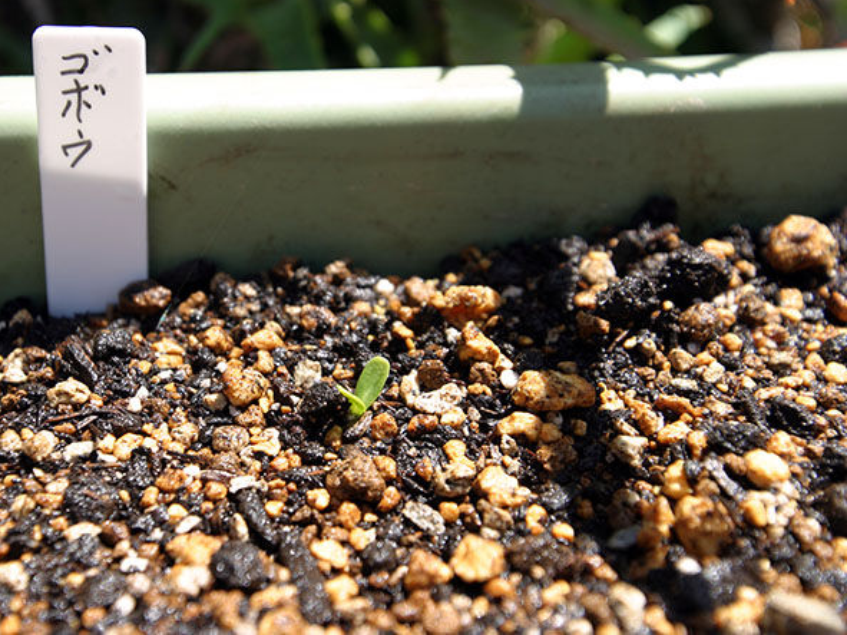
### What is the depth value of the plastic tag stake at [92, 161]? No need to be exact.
24 centimetres

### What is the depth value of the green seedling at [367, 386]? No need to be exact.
23 centimetres

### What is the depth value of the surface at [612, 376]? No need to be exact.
24 centimetres

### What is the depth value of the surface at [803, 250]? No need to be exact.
26 centimetres

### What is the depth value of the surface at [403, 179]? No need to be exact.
25 centimetres

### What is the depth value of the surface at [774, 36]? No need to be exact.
32 centimetres

